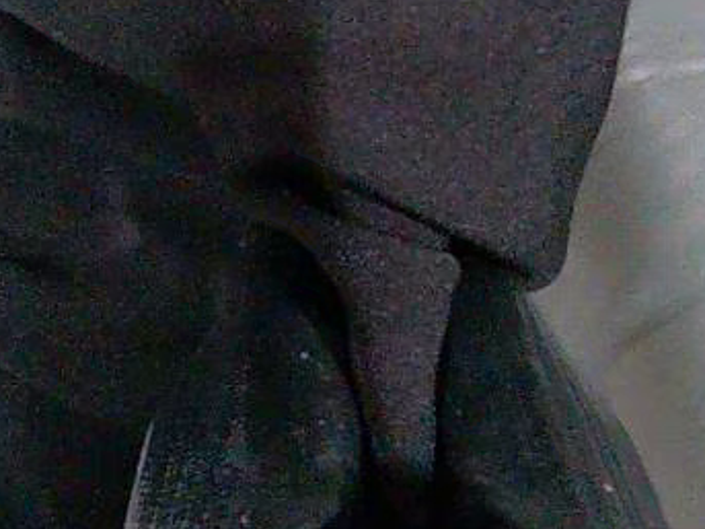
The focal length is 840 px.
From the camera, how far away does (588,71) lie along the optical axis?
0.078 metres

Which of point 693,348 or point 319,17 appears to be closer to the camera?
point 319,17

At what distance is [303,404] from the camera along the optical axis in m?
0.063

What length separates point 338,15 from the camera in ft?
0.234

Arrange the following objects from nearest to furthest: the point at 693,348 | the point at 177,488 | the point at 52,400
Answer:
the point at 177,488 → the point at 52,400 → the point at 693,348

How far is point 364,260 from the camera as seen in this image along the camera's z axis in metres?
0.068

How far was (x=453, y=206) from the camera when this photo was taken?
0.234 ft

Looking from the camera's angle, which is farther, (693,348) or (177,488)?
(693,348)

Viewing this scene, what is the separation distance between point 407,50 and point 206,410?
0.114 feet

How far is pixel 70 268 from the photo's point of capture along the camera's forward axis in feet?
0.403

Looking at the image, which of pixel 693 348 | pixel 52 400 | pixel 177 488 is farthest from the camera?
pixel 693 348

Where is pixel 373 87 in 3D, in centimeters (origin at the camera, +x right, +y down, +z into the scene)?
(0.2, -1.5, 7.1)

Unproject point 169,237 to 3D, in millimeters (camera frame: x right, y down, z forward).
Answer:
(-26, -4, 114)

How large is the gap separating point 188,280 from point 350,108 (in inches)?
2.02

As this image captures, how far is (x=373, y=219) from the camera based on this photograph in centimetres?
7.1

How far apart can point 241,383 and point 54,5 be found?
0.199 ft

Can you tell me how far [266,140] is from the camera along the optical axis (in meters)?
0.075

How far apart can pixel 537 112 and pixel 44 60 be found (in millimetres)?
70

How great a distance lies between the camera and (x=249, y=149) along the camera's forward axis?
3.03 inches

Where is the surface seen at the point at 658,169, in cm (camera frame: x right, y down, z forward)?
(20.6, -6.5, 56.8)

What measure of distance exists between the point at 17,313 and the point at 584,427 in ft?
0.307

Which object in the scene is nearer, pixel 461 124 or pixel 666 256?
pixel 461 124

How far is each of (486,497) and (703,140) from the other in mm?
556
